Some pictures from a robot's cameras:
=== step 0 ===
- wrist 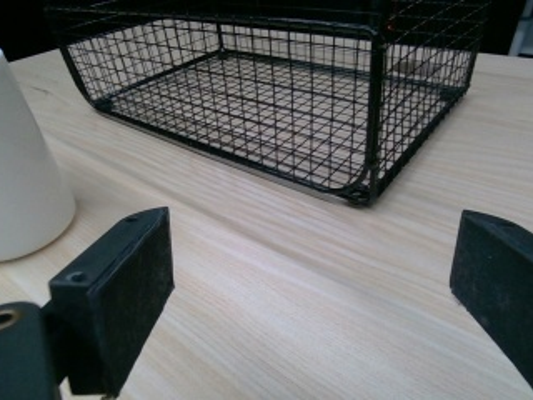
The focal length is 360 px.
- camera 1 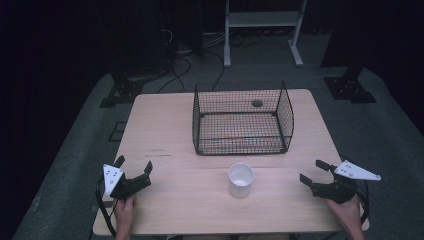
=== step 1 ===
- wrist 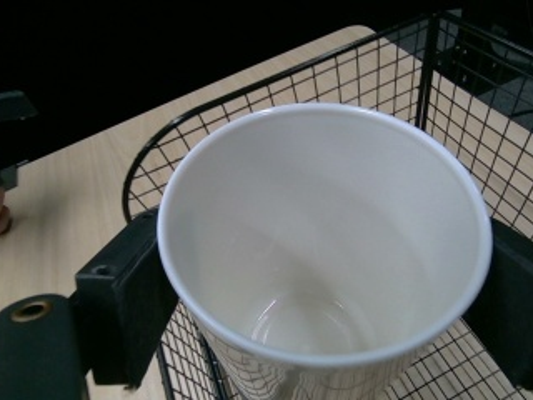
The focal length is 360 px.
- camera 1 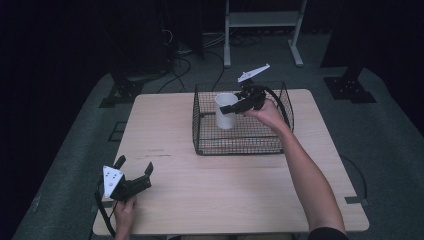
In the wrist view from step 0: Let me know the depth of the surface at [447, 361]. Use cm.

about 14.4 centimetres

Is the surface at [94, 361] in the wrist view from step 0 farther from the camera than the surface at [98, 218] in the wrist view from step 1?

no

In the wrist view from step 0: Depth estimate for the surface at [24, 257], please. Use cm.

about 21.5 centimetres

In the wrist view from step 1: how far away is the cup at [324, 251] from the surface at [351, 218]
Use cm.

about 2.3 centimetres

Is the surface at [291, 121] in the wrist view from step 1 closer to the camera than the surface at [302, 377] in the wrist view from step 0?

yes

